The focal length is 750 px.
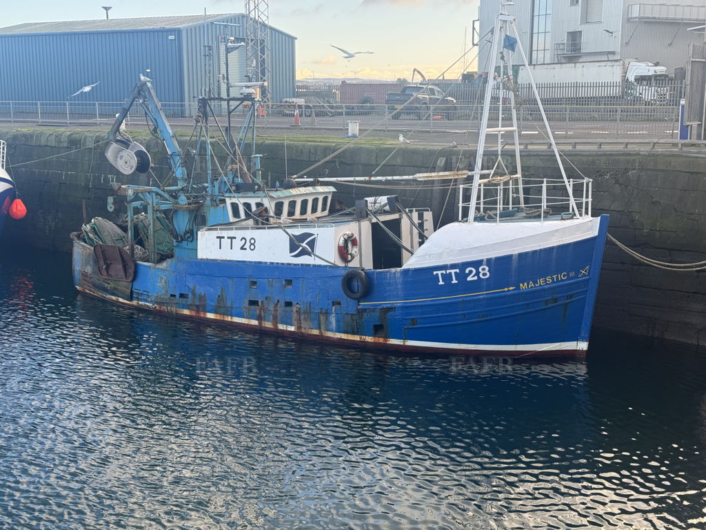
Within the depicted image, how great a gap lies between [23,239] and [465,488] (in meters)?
24.8

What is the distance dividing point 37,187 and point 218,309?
1532cm

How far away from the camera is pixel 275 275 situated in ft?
59.8

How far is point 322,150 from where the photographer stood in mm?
23984

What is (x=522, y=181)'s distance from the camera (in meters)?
20.0

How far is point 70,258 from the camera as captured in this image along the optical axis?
28.3 meters

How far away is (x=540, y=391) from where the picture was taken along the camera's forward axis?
48.8ft

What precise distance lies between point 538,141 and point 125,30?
25.6 meters

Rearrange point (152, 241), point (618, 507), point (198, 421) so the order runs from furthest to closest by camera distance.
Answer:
point (152, 241) → point (198, 421) → point (618, 507)

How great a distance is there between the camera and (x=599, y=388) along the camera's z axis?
14984 millimetres

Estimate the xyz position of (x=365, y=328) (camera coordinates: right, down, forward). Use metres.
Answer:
(0.29, 1.46, 17.34)

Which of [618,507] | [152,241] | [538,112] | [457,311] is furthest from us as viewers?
[538,112]

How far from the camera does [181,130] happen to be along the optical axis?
99.1 feet

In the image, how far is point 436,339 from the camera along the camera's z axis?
16703mm

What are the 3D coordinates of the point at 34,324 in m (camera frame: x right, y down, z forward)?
(-8.34, 1.56, 19.69)

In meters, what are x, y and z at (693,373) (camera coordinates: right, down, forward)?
(7.08, 2.24, 15.62)

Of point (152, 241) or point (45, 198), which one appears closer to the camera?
point (152, 241)

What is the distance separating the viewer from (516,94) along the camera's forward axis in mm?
17000

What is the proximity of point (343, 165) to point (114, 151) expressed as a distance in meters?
6.80

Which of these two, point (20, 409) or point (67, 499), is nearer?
point (67, 499)

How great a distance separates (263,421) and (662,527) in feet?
22.4

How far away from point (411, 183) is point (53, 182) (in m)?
16.4

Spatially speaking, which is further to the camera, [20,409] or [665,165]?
[665,165]
